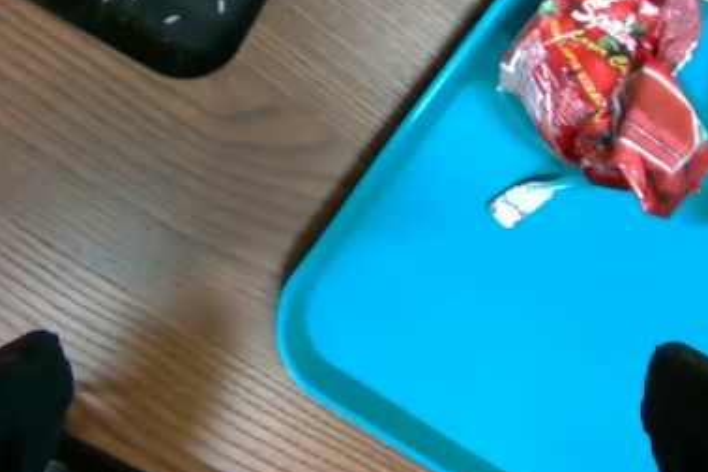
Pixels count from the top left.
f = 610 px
To slide the red wrapper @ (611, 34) to the horizontal centre of the photo, which way should it move, right or left?
[1] left [2] right
1
Turning the camera which way, left or right, would succeed in moving the red wrapper toward the centre of the frame?
[1] left [2] right
2
